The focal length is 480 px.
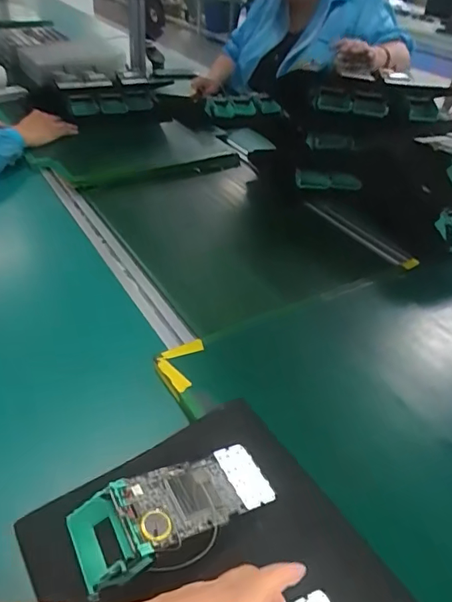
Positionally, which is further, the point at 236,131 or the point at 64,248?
the point at 236,131

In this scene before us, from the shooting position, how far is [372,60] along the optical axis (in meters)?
1.12

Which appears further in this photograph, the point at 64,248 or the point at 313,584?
the point at 64,248

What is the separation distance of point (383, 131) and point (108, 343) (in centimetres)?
81.4

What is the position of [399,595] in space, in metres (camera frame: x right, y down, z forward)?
(0.138, 0.235, 0.380)

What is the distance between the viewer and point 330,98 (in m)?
1.01

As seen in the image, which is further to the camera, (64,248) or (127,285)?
(64,248)

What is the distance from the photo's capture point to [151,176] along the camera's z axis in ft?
3.40

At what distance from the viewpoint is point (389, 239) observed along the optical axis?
3.659 ft

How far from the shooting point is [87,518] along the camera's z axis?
41.7 cm

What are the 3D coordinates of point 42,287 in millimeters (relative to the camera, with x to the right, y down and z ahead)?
(-447, -33, 1163)

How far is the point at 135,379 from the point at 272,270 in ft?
1.50

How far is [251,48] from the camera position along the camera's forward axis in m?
1.75

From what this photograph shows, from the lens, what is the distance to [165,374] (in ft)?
1.88

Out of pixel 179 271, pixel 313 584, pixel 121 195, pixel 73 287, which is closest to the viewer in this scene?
pixel 313 584

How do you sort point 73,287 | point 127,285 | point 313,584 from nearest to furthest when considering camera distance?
point 313,584 → point 127,285 → point 73,287

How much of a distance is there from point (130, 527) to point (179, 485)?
0.196ft

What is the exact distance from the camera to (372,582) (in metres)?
0.39

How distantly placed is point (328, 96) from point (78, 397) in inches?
38.13

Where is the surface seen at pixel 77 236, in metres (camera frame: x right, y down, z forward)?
(-0.318, -0.138, 1.021)

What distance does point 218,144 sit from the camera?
1276 mm

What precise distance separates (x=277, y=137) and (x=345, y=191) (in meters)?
0.28

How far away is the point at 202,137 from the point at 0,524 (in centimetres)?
122.2
